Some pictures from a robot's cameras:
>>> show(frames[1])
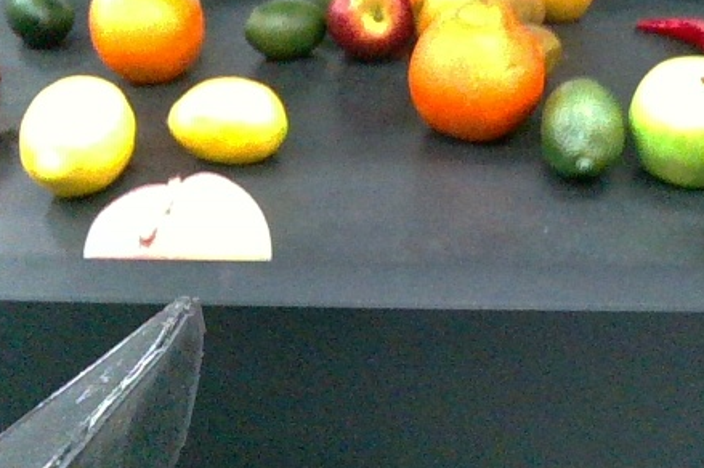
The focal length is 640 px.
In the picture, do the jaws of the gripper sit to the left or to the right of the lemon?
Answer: Right.
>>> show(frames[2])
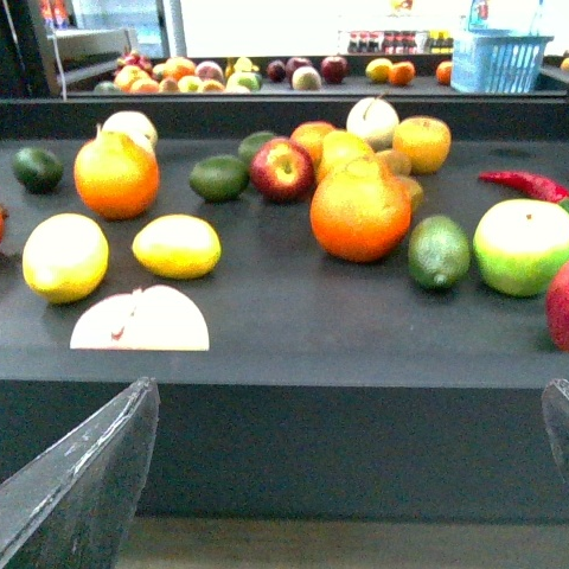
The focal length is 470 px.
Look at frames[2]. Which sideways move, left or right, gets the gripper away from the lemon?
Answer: Right.
